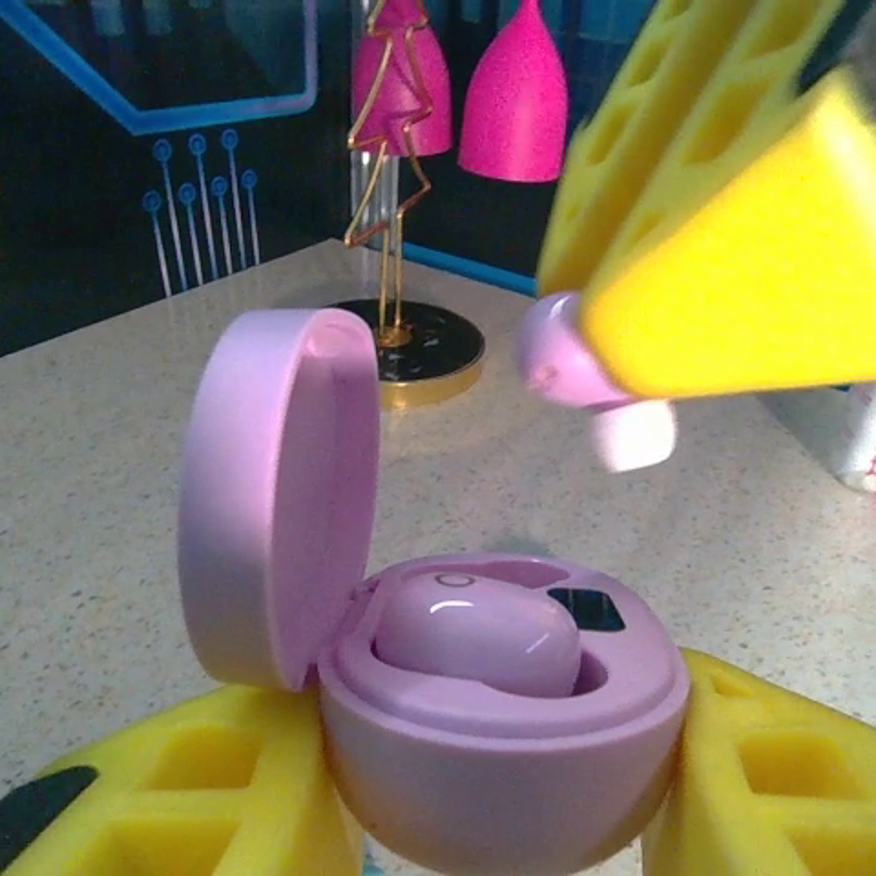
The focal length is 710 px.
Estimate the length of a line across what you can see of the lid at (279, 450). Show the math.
Actual span ≈ 3.5 cm
Edge pixels: (265, 685), (289, 308)
Apparent span = √((289 − 265)² + (685 − 308)²) = 378 px
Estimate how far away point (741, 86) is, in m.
0.077
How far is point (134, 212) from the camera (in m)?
0.590
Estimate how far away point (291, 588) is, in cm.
6.8
